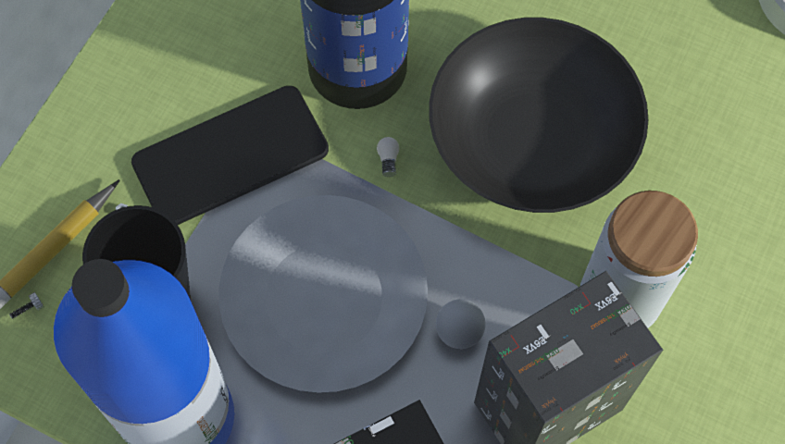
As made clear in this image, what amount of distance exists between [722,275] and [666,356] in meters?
0.087

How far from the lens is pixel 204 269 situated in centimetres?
107.7

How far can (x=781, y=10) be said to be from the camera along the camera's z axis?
114.0 cm

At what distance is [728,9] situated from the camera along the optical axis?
1.174 meters

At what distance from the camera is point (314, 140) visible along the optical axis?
1.113 metres

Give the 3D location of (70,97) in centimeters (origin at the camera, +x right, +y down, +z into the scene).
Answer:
(-28.2, -10.9, 113.8)

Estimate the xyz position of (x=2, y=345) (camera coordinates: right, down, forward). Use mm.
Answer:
(-316, 100, 1051)

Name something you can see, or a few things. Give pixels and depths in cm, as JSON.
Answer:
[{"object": "bulb", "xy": [388, 155], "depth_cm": 109.9}, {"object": "jar", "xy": [646, 250], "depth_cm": 92.3}]

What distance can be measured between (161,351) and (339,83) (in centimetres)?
37.5

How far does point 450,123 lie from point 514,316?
0.174m

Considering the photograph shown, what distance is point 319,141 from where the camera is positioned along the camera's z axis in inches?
43.80

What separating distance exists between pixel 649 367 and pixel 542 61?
1.092 ft

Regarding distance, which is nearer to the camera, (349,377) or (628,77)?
(349,377)

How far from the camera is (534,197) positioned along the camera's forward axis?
1086mm

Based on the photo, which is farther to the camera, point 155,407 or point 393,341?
point 393,341

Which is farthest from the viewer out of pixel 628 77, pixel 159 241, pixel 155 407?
pixel 628 77

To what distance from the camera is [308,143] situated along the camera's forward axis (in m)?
1.112

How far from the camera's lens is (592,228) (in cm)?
109.2
